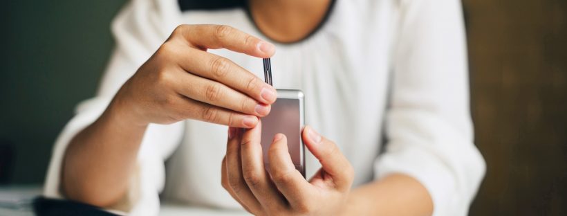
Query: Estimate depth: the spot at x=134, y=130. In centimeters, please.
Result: 70.2
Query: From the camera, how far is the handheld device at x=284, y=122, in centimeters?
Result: 62.8
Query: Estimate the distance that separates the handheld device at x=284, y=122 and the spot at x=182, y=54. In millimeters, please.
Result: 115
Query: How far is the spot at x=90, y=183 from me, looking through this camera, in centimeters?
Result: 76.4
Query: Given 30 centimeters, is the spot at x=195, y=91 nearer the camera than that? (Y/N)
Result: N
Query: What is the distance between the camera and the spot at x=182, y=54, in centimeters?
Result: 58.0
